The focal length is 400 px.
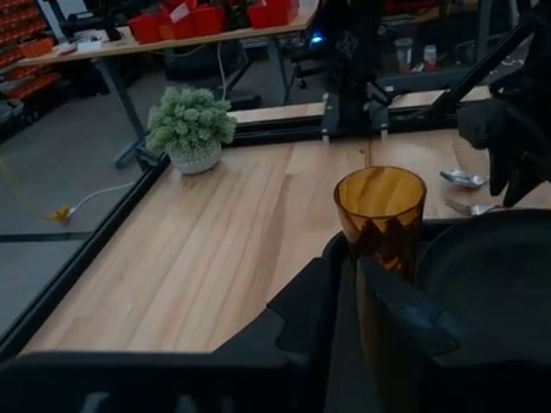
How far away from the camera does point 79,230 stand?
2.526 meters

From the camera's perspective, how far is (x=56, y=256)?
2.337 meters

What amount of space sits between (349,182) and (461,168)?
0.917 ft

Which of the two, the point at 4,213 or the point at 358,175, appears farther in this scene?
the point at 4,213

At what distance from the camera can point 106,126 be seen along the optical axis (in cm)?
402.9

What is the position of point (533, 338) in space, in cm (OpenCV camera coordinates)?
(23.5, 12.0, 33.4)

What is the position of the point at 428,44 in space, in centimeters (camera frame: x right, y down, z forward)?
(97.6, -103.3, 242.8)

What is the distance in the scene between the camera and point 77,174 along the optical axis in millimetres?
3226

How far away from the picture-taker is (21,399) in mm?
36

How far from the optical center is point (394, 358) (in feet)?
0.245

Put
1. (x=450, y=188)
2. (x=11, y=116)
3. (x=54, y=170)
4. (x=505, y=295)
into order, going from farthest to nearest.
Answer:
(x=11, y=116) → (x=54, y=170) → (x=450, y=188) → (x=505, y=295)

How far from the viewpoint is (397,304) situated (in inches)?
2.97

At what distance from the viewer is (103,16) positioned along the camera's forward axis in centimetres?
281.0

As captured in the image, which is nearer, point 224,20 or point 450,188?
point 450,188

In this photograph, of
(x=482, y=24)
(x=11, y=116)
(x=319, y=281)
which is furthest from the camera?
(x=11, y=116)

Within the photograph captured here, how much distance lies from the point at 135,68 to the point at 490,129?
5.154 meters

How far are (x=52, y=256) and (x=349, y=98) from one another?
86.62 inches

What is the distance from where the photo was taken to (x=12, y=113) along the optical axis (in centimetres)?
433.6

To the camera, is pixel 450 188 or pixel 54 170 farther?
pixel 54 170

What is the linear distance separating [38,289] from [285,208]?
200.1cm

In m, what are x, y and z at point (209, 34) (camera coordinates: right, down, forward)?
(-0.376, -1.004, 2.352)

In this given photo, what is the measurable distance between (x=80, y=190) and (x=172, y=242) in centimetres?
271.0

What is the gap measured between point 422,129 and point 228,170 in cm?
36.7
